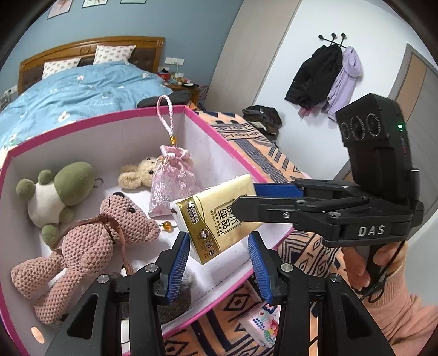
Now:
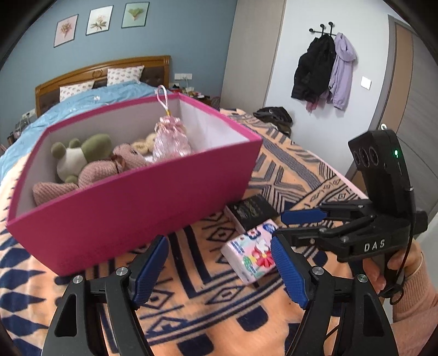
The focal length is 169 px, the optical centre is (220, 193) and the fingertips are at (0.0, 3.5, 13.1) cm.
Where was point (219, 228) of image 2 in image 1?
[234, 295]
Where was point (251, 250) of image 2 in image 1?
[270, 323]
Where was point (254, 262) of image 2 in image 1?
[272, 333]
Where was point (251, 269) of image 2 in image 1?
[270, 339]
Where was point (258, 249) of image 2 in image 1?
[275, 320]
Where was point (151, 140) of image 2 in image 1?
[147, 171]
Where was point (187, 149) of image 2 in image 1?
[194, 192]
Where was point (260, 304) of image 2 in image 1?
out of view
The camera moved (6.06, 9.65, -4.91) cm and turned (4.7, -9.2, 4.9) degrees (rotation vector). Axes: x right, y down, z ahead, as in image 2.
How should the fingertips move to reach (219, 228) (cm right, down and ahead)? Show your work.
In image 1: (234, 295)
Lens distortion: too large to triangulate
Depth ≈ 21.9 cm
Right of the camera = (x - centre x) * depth / focal length = (219 - 220) * 21.9 / 169 = -0.1 cm
Down from the camera = (y - centre y) * depth / focal length = (228 - 193) * 21.9 / 169 = 4.5 cm
From the fingertips = (right, down, depth) - fingertips = (-0.1, 4.5, 21.9) - (0.0, 3.5, 13.1) = (-0.1, 1.0, 8.8) cm
Is that point where the fingertips would close? no
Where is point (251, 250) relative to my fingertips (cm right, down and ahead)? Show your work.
In image 1: (270, 323)
Lens distortion: too large to triangulate
Depth ≈ 17.3 cm
Right of the camera ≈ 3.4 cm
Down from the camera ≈ 6.2 cm
From the fingertips = (right, down, depth) - fingertips = (3.4, 6.2, 17.3) - (0.0, 3.5, 13.1) = (3.4, 2.7, 4.2) cm
Is that point where the fingertips would close? no
